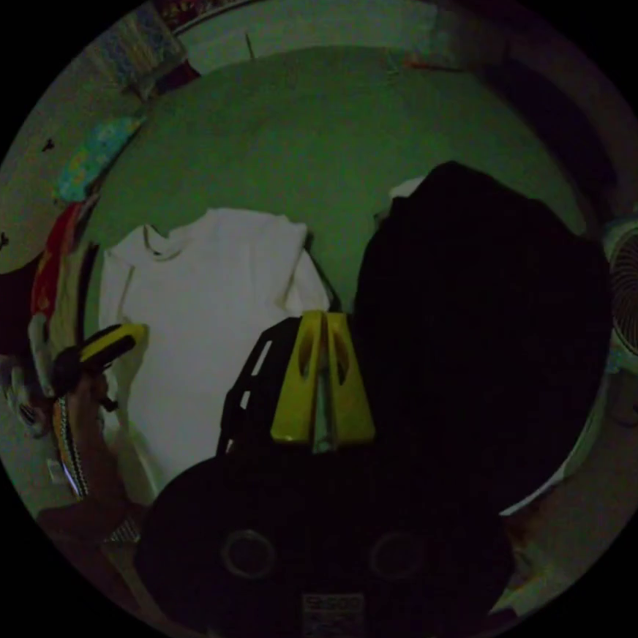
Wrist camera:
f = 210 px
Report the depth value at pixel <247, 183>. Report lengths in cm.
29.8 cm

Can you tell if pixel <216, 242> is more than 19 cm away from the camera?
yes

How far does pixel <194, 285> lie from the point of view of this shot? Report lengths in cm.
27.1 cm

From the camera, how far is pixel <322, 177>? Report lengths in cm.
27.9 cm

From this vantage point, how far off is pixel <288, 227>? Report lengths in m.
0.244 m

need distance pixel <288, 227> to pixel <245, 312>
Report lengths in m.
0.120 m

